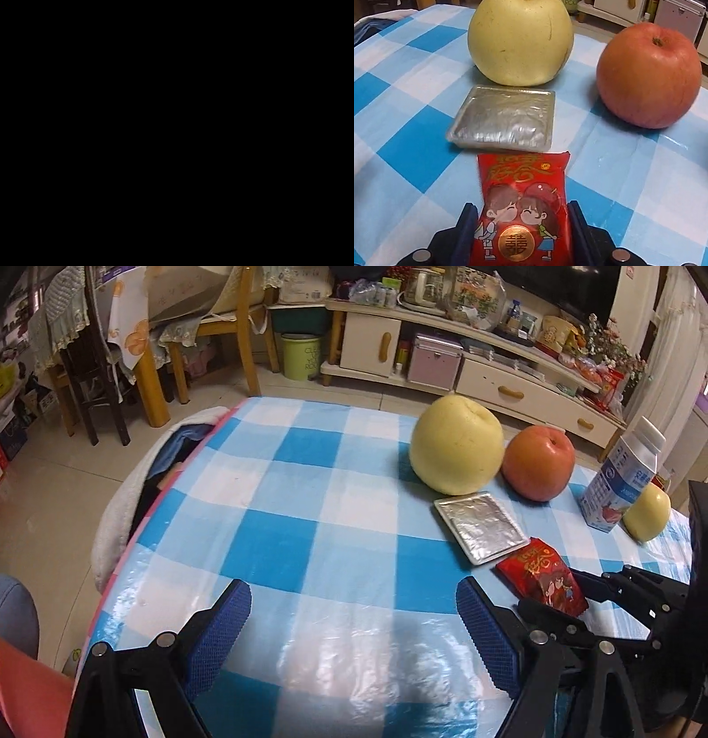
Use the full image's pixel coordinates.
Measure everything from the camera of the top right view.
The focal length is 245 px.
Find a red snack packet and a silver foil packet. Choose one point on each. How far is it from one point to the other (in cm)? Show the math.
Red snack packet: at (521, 222), depth ~ 10.5 cm
Silver foil packet: at (503, 124), depth ~ 14.4 cm
Offset across the image ~ 4.8 cm
Depth offset = 14.4 - 10.5 = 3.9 cm
Straight-line distance = sqrt(offset across the image**2 + depth offset**2) = sqrt(4.8**2 + 3.9**2) = 6.2 cm
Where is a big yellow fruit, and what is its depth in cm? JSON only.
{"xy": [521, 34], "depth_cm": 14.2}
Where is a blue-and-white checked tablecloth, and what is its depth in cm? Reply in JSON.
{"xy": [625, 166], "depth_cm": 14.4}
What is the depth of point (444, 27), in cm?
26.8
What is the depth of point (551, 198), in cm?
11.0
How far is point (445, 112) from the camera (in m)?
0.18
